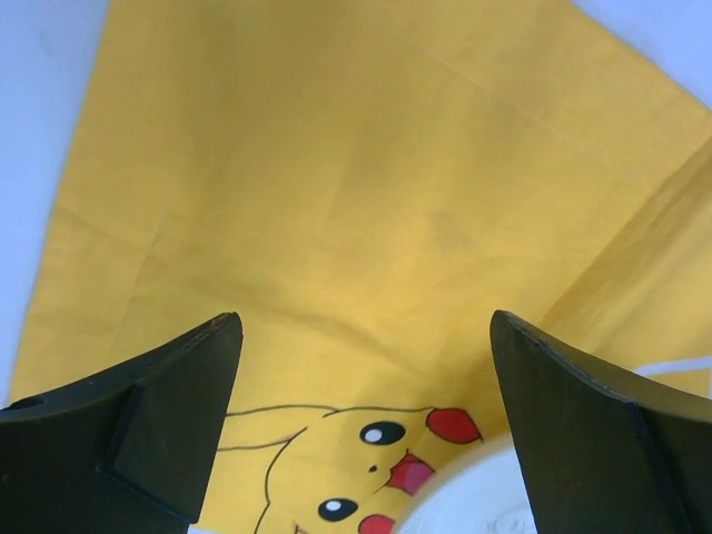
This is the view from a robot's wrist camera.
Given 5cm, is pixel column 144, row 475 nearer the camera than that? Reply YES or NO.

NO

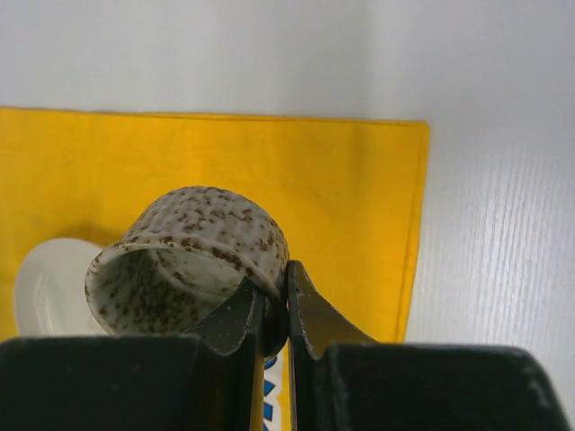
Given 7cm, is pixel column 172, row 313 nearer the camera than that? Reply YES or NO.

NO

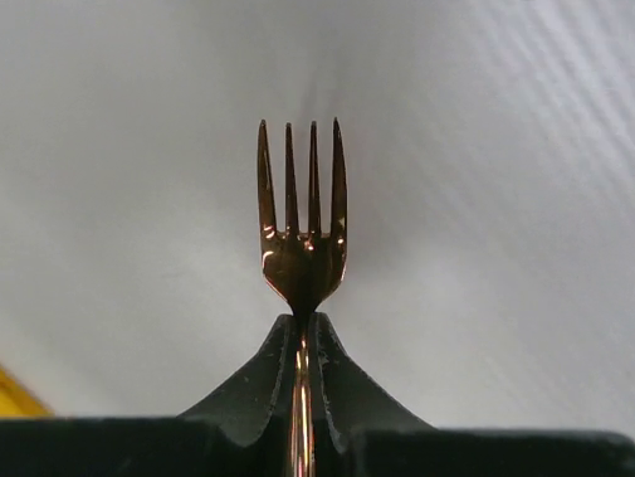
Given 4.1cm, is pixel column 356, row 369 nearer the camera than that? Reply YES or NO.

NO

